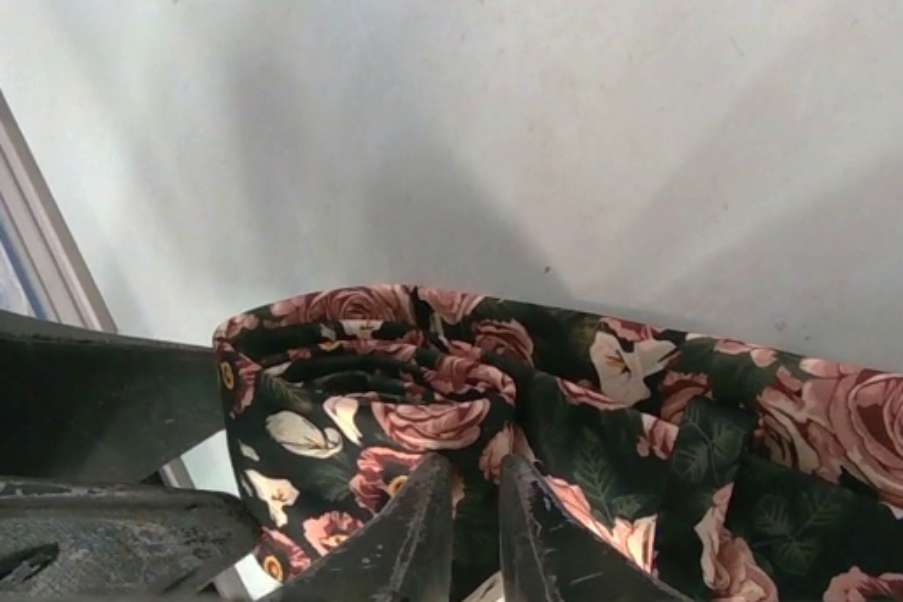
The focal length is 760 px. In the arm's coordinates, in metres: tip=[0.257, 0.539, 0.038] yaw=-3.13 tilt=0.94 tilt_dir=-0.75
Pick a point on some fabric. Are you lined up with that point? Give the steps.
Fabric: at (788, 478)
Going straight down, the gripper lands at: (472, 465)
Error right in the image ≈ 0.056 m
Error up in the image ≈ 0.010 m
Image right, in the arm's axes = (cos(yaw), sin(yaw)) = (cos(-3.13), sin(-3.13)) = (-1.000, -0.012)
Image up, in the arm's axes = (-sin(yaw), cos(yaw)) = (0.012, -1.000)
Move = error right × image right + error up × image up = 0.056 × (-1.000, -0.012) + 0.010 × (0.012, -1.000) = (-0.056, -0.011) m
Goal = tip + move = (0.257, 0.539) + (-0.056, -0.011) = (0.201, 0.528) m
Length of the move = √((-0.056)² + (-0.011)²) = 0.057 m
Lined up (within 0.02 m)? 0.057 ≥ 0.02, so no
